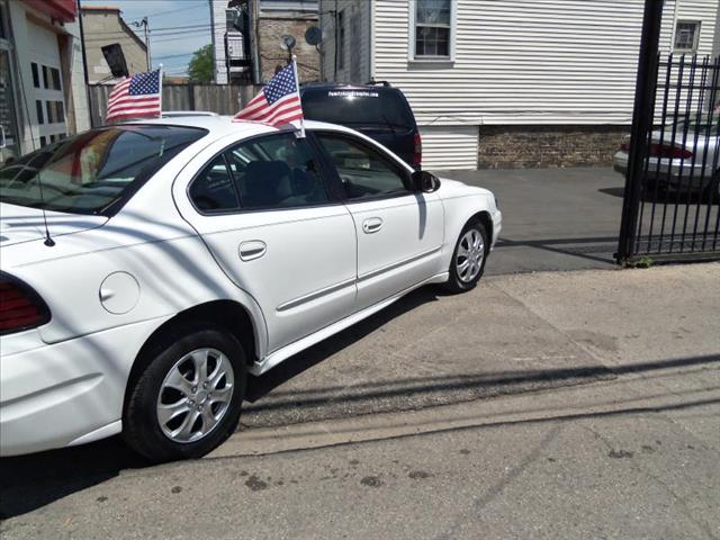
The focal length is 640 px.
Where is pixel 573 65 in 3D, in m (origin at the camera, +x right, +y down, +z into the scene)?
(5.26, -5.04, 15.81)

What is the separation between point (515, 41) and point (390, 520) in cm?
1458

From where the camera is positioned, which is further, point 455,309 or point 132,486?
point 455,309

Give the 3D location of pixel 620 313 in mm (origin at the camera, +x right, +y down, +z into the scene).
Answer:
(2278, 379, 5602)

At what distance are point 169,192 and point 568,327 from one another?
346 cm

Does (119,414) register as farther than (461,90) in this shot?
No

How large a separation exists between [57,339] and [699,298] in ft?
18.6

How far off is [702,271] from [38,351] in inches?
266

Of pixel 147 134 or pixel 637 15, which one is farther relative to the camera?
pixel 637 15

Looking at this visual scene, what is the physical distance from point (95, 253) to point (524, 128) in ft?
48.3

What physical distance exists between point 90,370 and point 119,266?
1.48 feet

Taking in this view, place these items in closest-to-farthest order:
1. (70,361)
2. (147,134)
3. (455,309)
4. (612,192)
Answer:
1. (70,361)
2. (147,134)
3. (455,309)
4. (612,192)

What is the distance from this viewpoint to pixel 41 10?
10.6 metres

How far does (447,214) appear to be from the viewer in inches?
208

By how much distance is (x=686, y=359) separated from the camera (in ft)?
15.4

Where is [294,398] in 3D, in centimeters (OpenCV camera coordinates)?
(-40, 79, 393)

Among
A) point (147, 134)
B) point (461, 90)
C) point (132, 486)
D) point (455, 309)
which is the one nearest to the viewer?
point (132, 486)

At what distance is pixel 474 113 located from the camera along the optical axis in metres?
15.5

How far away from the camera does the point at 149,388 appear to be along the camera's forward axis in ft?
9.48

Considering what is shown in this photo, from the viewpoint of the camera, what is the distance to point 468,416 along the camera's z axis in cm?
384

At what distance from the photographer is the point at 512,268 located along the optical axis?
22.9 feet

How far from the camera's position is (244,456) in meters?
3.34

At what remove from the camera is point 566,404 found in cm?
401
